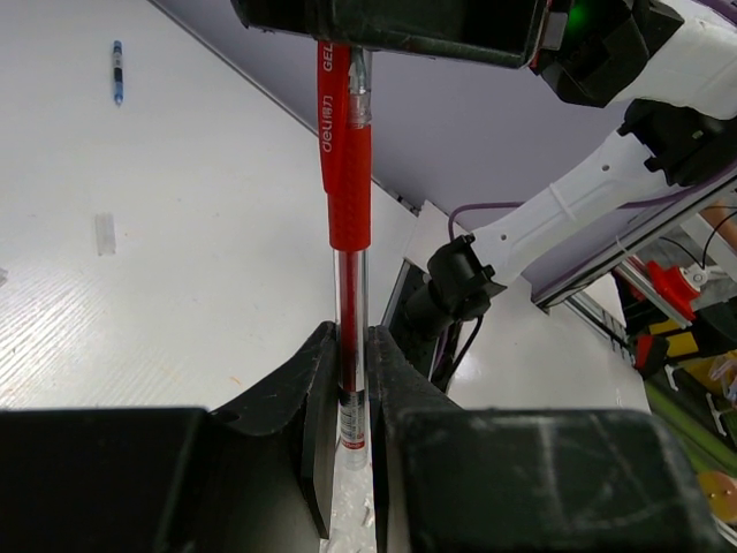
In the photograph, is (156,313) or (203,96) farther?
(203,96)

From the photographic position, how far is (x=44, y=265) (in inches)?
14.89

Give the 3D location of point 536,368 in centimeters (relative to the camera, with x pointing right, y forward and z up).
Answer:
(27.3, 74.8, -14.2)

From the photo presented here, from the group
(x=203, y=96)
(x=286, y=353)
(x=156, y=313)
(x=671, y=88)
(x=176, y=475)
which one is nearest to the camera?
(x=176, y=475)

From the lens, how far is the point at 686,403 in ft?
10.256

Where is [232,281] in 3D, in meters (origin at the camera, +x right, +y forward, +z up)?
(-0.150, 0.483, 0.001)

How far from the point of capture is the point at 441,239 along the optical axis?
78.9cm

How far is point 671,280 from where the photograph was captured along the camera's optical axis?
53.38 inches

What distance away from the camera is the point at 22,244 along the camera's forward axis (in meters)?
0.377

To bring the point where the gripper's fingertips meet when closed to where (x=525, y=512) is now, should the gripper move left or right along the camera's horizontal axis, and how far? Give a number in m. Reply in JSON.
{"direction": "right", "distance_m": 0.016}

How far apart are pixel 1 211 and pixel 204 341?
201 mm

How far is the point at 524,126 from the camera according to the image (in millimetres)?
719

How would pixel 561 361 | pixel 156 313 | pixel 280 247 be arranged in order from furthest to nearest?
pixel 561 361, pixel 280 247, pixel 156 313

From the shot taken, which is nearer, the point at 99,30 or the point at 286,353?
the point at 286,353

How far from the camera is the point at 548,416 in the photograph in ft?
0.112

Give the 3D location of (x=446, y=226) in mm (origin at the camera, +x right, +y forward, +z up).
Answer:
(136, 827, 104)

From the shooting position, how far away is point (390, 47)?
8.3cm

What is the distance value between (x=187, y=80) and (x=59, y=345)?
1.429ft

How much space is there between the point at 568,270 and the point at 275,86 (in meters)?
0.620

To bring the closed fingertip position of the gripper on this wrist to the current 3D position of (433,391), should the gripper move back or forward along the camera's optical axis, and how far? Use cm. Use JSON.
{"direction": "back", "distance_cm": 6.0}

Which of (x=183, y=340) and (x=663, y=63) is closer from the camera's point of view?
(x=663, y=63)

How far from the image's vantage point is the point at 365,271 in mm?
117

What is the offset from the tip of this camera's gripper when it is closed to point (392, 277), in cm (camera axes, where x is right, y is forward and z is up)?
(3.5, 50.4, 2.5)

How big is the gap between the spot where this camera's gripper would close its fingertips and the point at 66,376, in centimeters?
30.4

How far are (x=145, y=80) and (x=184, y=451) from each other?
0.668 m

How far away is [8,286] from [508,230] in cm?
46.2

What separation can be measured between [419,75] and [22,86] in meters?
0.519
